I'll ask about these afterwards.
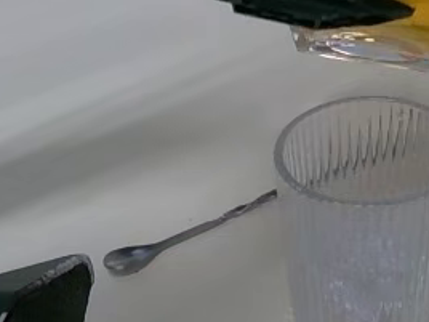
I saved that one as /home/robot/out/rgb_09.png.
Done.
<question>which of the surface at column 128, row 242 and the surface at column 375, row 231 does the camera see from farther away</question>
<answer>The surface at column 128, row 242</answer>
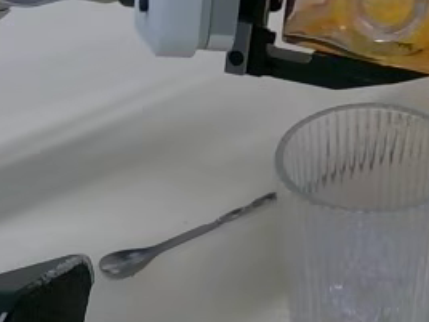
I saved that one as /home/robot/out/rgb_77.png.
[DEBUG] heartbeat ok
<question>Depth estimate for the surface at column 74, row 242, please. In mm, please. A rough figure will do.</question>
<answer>About 345 mm</answer>
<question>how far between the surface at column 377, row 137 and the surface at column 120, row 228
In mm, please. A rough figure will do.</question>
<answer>About 159 mm</answer>
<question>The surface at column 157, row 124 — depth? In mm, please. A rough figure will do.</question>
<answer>About 434 mm</answer>
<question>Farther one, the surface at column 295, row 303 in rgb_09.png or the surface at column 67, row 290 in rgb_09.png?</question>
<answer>The surface at column 295, row 303 in rgb_09.png</answer>
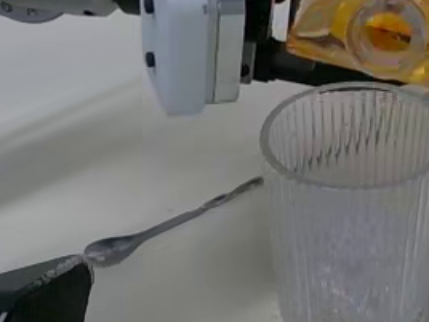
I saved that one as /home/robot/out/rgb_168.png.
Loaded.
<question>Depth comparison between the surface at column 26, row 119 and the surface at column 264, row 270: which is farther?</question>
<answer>The surface at column 26, row 119</answer>
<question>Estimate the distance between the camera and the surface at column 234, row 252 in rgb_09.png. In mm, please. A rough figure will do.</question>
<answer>About 323 mm</answer>
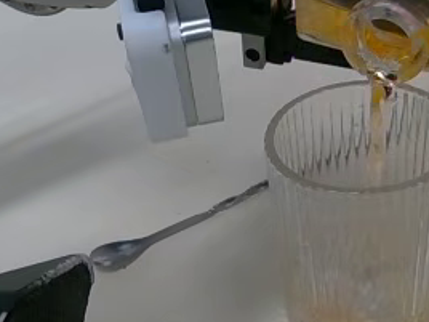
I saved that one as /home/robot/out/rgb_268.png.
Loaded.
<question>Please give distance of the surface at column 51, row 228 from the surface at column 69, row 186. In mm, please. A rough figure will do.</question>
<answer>About 35 mm</answer>
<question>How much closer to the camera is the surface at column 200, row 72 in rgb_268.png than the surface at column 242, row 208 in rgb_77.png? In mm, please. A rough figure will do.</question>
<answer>154 mm</answer>
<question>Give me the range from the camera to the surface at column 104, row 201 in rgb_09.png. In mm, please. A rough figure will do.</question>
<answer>About 372 mm</answer>
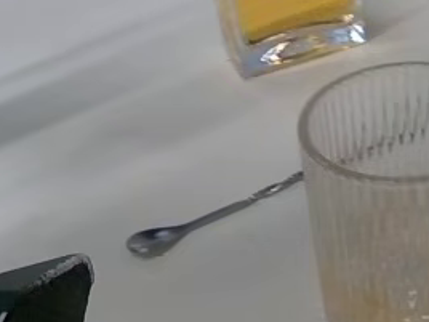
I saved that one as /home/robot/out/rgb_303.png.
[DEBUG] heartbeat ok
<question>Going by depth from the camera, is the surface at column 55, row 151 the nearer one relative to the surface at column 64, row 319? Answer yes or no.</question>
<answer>No</answer>
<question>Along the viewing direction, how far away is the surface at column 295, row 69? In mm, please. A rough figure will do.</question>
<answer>About 424 mm</answer>
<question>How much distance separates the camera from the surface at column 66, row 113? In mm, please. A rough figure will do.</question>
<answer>About 431 mm</answer>
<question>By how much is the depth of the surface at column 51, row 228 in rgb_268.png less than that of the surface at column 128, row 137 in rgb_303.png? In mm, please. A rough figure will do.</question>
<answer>53 mm</answer>
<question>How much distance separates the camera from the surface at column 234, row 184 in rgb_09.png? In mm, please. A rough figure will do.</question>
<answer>About 367 mm</answer>
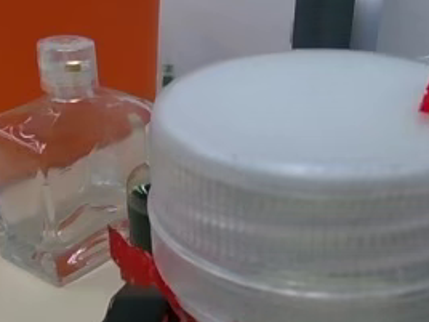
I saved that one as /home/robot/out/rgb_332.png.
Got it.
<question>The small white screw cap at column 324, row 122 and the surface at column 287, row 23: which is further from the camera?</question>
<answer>The surface at column 287, row 23</answer>
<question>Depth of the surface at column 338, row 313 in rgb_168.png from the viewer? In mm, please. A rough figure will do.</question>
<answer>About 246 mm</answer>
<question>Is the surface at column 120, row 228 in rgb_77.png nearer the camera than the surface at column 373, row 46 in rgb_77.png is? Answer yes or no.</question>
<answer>No</answer>
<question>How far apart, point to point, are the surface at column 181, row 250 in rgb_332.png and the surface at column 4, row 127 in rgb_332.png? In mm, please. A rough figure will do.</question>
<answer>About 292 mm</answer>
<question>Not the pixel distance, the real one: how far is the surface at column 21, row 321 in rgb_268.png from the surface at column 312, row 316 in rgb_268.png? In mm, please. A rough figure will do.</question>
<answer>About 189 mm</answer>
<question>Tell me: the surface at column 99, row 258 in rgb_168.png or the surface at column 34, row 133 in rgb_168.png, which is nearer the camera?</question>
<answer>The surface at column 99, row 258 in rgb_168.png</answer>
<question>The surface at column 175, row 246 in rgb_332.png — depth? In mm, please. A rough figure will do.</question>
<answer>About 65 mm</answer>
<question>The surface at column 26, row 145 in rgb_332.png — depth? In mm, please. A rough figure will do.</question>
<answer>About 328 mm</answer>
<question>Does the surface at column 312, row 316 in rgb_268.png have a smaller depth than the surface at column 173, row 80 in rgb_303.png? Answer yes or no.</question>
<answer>Yes</answer>
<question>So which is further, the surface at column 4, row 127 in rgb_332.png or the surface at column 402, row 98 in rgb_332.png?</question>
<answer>The surface at column 4, row 127 in rgb_332.png</answer>
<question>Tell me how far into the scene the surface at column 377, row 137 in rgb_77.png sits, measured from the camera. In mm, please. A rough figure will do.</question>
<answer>About 256 mm</answer>
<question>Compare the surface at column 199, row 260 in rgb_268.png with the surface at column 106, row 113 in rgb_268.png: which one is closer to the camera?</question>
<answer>The surface at column 199, row 260 in rgb_268.png</answer>
